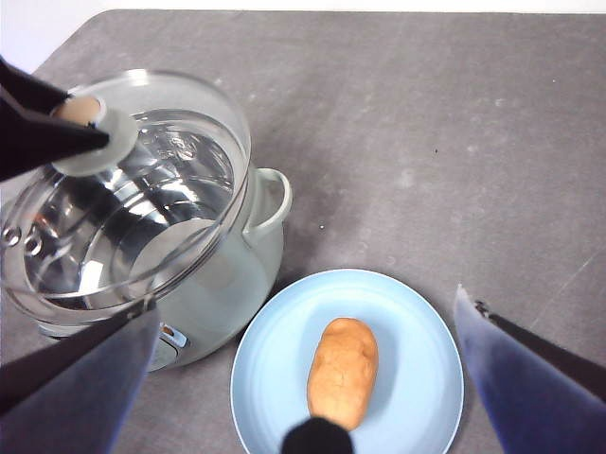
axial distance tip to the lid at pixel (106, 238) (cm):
32.0
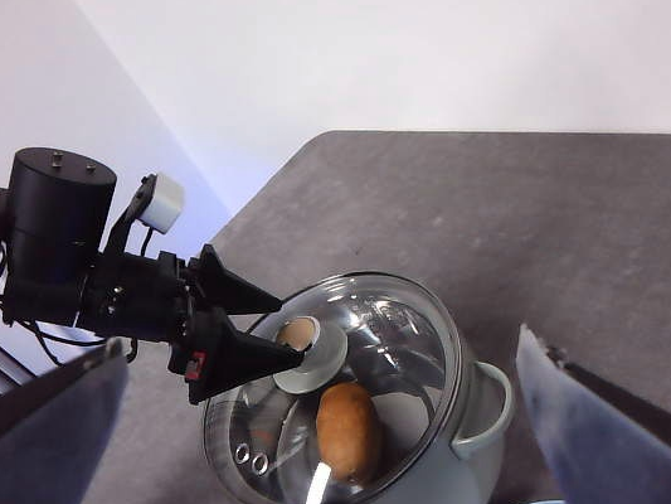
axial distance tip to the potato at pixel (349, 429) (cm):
27.1
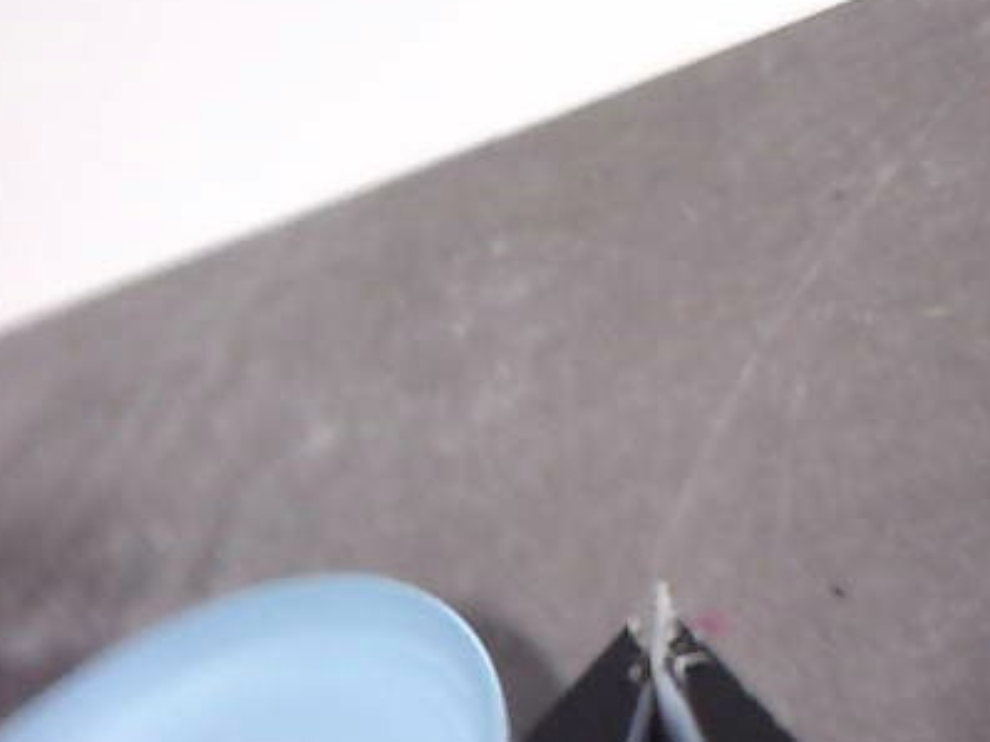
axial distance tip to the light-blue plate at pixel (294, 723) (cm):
16.0
